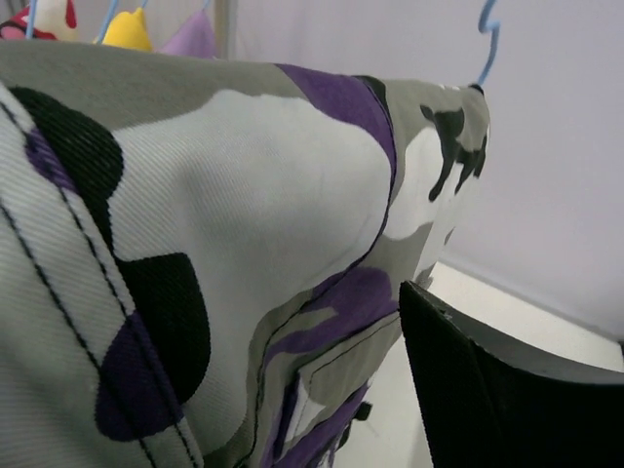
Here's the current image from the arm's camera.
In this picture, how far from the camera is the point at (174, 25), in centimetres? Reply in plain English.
That's 60.0 cm.
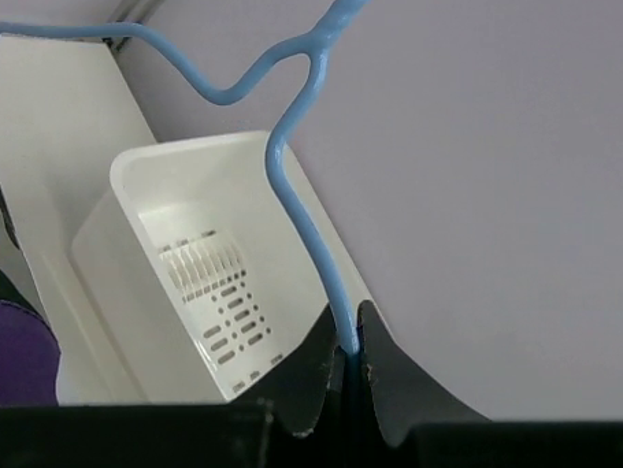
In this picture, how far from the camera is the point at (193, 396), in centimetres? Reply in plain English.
That's 52.0 cm.
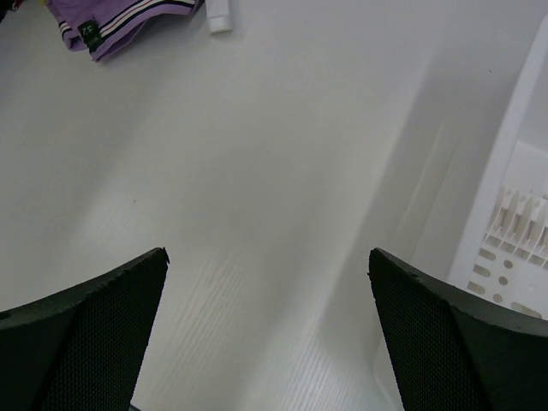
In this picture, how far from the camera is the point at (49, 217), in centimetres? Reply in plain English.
That's 37.8 cm.
